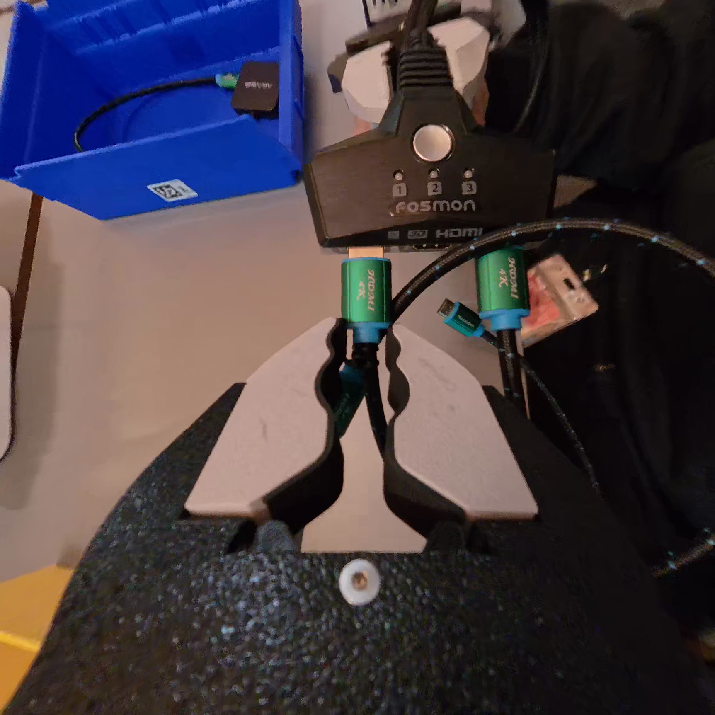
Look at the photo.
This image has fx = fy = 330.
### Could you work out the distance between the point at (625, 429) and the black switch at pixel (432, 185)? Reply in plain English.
30.6 cm or so.

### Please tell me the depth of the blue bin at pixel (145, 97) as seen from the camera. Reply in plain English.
About 43.6 cm from the camera.

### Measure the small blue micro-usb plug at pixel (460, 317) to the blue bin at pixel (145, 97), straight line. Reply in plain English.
It comes to 54.3 cm.

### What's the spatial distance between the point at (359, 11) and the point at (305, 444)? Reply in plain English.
About 52.6 cm, straight-line.

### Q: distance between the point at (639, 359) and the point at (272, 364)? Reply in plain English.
Estimated: 33.4 cm.

